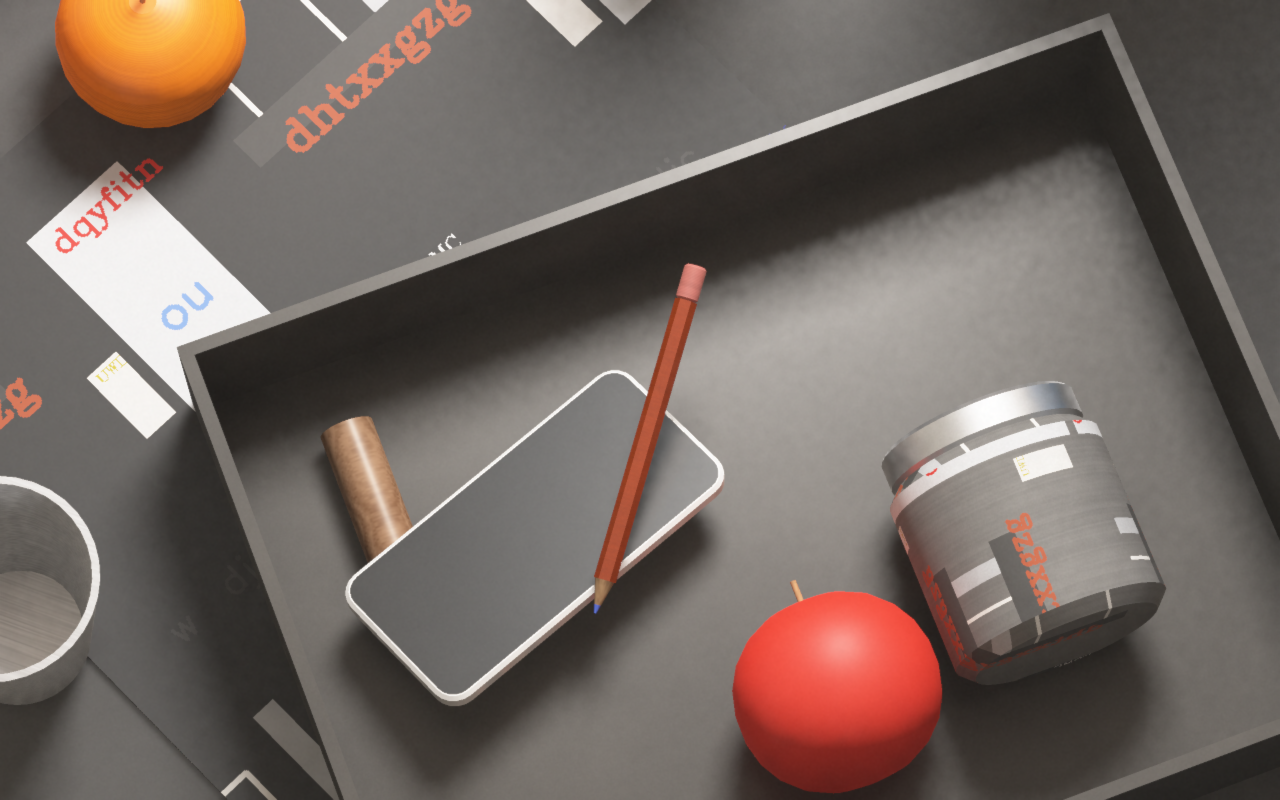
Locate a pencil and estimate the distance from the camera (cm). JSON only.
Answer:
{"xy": [648, 431], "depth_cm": 198.9}

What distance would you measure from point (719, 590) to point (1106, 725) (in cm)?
16.5

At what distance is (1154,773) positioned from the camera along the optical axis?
6.355 feet

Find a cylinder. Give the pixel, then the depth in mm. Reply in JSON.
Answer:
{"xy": [366, 484], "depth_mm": 2021}

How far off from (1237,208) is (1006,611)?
0.239m

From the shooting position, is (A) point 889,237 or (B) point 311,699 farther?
(A) point 889,237

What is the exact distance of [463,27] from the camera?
2.105m

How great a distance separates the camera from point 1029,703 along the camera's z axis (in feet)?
6.623

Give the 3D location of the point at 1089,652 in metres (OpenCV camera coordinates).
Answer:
(0.181, 0.101, 2.012)

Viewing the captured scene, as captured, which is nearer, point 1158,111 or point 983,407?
point 983,407

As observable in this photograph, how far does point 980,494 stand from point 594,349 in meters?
0.194

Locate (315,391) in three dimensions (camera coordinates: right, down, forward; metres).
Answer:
(-0.133, -0.003, 2.055)

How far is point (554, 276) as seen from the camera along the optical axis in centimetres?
206.2

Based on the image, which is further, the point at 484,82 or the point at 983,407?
the point at 484,82

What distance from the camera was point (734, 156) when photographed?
200.9cm

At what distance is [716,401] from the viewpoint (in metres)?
2.055

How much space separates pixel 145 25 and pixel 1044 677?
0.449 m

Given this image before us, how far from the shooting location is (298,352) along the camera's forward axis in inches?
79.94

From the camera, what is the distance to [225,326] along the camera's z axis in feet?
6.780
